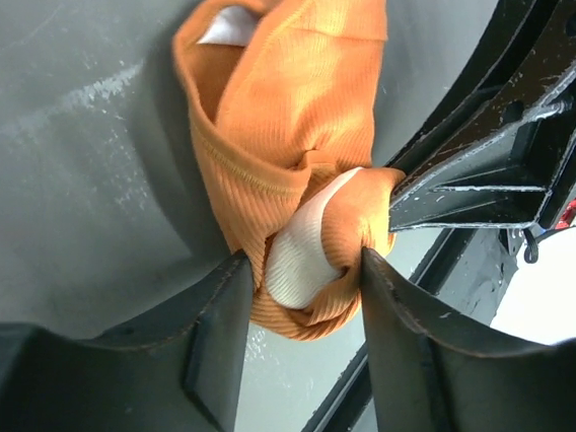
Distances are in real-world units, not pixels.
[INFO] the point at column 518, row 85–the point at column 495, row 239 distance: 25.6 centimeters
[INFO] the point at column 61, row 305–the cream waistband at column 302, row 253 distance: 7.5 centimeters
[INFO] the point at column 307, row 418–the point at column 320, row 88 distance: 16.3 centimeters
[INFO] the point at column 326, row 277–the point at column 129, row 119 distance: 8.2 centimeters
[INFO] estimated depth of the cream waistband at column 302, row 253: 14.0 centimeters
